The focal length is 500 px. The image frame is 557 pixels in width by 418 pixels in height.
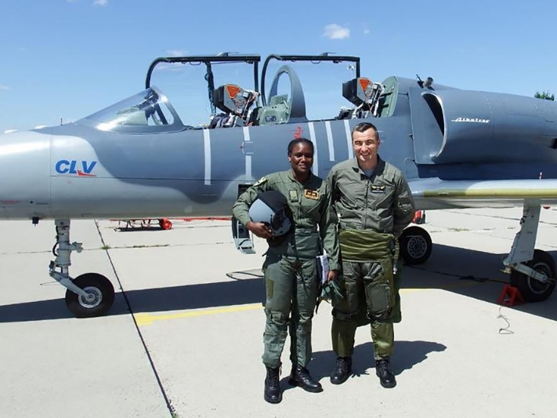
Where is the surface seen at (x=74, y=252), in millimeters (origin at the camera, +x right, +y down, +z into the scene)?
(-3653, 787, 9075)

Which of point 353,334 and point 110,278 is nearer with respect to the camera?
point 353,334

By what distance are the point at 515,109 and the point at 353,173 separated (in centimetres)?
423

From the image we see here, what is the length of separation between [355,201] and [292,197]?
0.49 m

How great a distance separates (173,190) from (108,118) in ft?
3.36

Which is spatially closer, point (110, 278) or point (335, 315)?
point (335, 315)

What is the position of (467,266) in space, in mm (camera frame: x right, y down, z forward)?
(3114, 943, 8226)

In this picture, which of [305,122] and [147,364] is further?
[305,122]

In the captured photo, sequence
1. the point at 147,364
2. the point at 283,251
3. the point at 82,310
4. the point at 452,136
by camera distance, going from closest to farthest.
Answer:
the point at 283,251, the point at 147,364, the point at 82,310, the point at 452,136

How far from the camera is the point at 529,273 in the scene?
5.77 m

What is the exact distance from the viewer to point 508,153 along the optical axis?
683cm

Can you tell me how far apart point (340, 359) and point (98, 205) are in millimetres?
2905

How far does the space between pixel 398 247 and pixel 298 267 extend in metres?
0.85

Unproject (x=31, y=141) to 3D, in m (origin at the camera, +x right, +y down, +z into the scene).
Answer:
(-2.37, -0.65, 4.88)

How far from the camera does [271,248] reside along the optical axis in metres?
3.43

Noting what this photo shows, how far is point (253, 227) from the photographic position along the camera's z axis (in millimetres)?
3293

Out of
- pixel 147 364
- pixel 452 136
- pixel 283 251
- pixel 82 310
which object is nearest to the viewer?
pixel 283 251

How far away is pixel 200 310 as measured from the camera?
559cm

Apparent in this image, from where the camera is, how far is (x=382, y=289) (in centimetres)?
359

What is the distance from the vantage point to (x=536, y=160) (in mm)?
7056

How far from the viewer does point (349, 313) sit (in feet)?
12.1

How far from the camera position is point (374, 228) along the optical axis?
11.8ft

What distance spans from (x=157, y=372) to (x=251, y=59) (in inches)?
166
